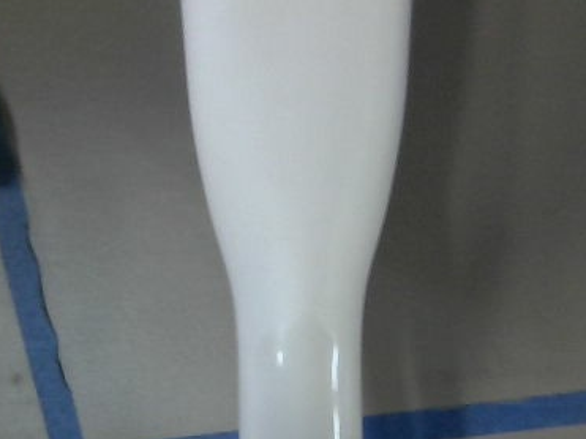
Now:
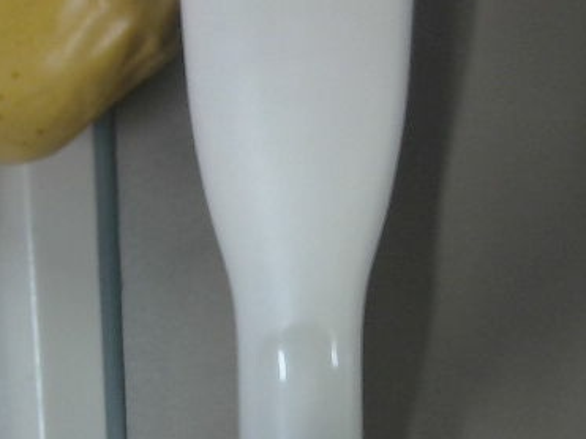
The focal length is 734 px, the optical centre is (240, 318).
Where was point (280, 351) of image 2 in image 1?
moved
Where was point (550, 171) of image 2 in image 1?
out of view
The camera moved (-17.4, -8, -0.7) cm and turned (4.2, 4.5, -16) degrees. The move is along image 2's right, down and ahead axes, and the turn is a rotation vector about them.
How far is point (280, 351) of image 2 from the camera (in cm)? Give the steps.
Same point in image 1: it moved, so can't triangulate
Depth ≈ 12.6 cm
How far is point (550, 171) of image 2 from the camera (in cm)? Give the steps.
Same point in image 1: out of view, so can't triangulate
Depth ≈ 17.8 cm
